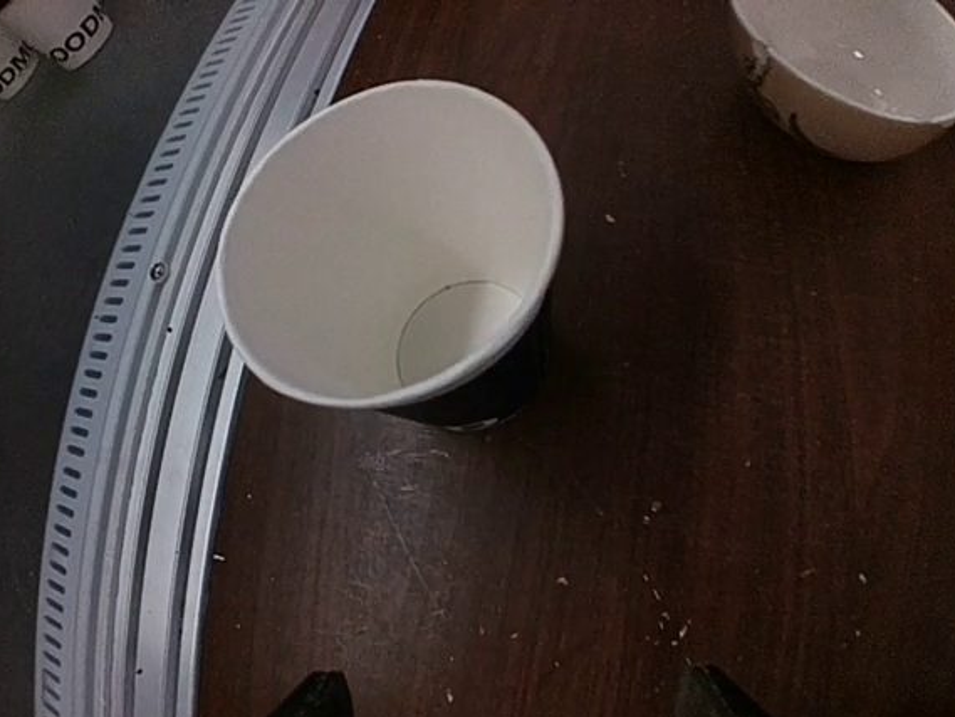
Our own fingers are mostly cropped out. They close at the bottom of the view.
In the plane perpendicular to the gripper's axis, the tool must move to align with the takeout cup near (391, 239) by 4.1 centimeters left and 6.2 centimeters up.
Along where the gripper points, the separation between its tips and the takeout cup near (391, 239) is 13.3 centimeters.
